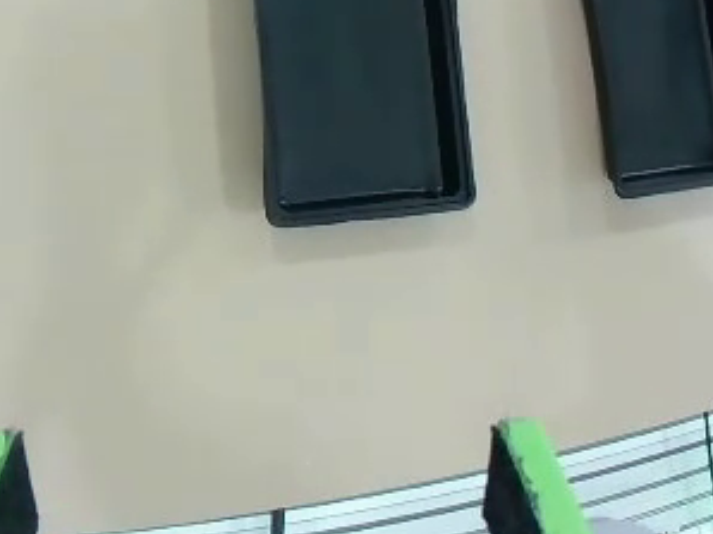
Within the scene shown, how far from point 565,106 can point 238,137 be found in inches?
9.42

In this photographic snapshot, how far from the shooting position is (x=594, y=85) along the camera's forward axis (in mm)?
613

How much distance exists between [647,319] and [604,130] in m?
0.149

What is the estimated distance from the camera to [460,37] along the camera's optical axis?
1.910 feet

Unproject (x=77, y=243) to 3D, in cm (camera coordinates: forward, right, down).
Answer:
(52.6, -17.6, -1.3)

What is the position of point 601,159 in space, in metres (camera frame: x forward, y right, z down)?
(0.619, 0.183, -0.076)

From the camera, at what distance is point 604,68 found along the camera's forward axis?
1.930 ft

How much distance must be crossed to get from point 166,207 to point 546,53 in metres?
0.291

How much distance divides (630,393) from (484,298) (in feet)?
0.491

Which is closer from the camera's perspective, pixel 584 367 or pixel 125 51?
pixel 125 51

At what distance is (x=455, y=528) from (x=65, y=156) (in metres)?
0.480

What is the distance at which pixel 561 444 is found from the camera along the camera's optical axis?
0.629m

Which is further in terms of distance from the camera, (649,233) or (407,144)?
(649,233)

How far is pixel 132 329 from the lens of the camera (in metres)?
0.540

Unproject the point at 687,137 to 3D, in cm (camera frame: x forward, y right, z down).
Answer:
(63.8, 26.1, -9.5)

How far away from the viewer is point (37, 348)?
525mm

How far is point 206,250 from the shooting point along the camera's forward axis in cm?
54.9

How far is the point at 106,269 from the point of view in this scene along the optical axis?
533 millimetres

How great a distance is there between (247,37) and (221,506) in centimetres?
31.4

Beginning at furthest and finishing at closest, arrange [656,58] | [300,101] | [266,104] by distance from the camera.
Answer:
1. [656,58]
2. [300,101]
3. [266,104]

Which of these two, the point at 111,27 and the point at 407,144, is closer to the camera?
the point at 111,27

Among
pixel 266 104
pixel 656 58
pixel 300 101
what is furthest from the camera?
pixel 656 58

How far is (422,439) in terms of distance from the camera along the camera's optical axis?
599 millimetres
